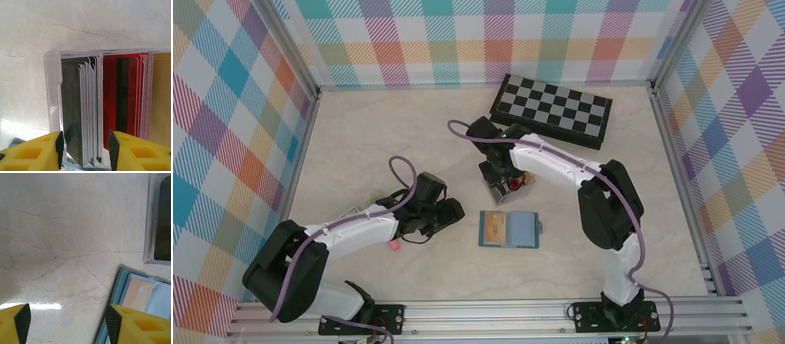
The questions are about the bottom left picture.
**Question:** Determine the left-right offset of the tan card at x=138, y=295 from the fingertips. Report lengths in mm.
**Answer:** 86 mm to the right.

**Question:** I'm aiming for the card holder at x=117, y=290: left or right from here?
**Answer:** Right.

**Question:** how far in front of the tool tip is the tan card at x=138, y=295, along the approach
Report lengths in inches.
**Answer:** 2.6 in.

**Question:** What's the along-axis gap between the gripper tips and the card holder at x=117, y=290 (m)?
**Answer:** 0.055 m.

